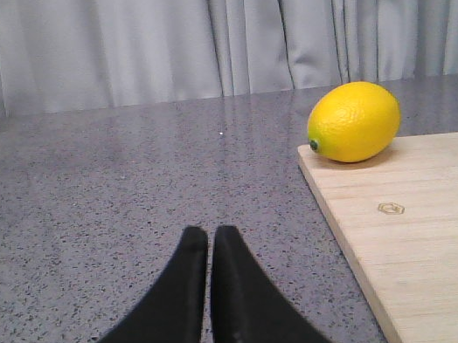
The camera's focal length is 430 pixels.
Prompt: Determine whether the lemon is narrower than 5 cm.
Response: No.

